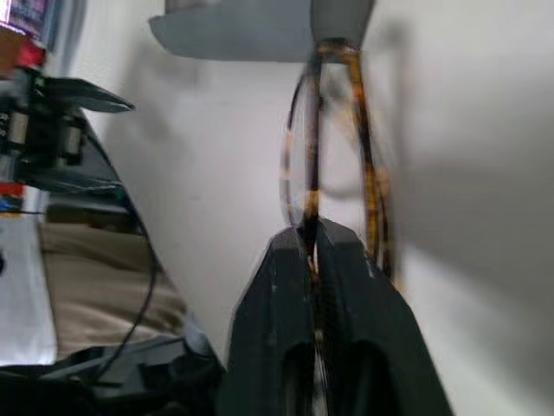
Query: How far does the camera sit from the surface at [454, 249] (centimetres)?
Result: roughly 9.7 cm
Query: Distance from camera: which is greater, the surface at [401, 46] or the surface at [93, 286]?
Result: the surface at [93, 286]
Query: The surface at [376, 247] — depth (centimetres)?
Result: roughly 11.2 cm
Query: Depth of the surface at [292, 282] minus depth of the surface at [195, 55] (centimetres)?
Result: roughly -15.7 cm
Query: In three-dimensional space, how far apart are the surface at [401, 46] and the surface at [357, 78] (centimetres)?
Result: roughly 1.7 cm
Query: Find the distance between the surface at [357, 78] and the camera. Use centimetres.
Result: roughly 11.9 cm
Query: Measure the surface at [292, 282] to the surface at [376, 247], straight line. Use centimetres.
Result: roughly 5.4 cm
